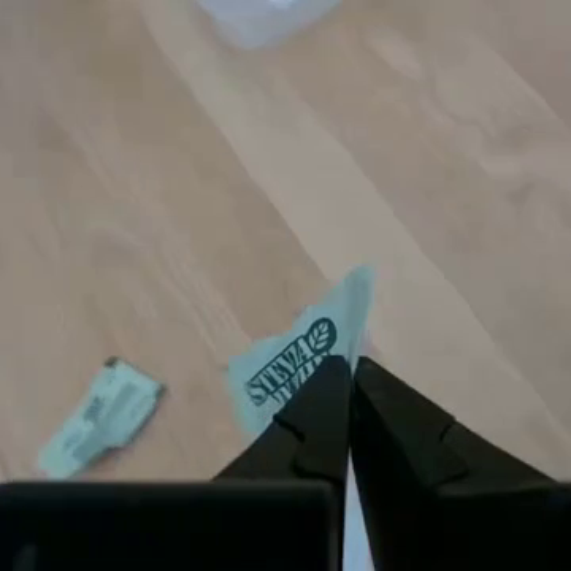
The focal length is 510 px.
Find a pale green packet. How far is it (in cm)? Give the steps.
Pixel: (113, 411)
Opposite edges: (77, 410), (124, 445)
Span in pixels = sqrt((124 - 77)^2 + (445 - 410)^2) = 59 px
Real span: about 3.0 cm
Depth = focal length * real span / span in pixels = 510 * 3.0 / 59 = 25.9 cm
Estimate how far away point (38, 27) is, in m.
0.32
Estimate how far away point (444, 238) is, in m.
0.24
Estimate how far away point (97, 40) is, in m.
0.31
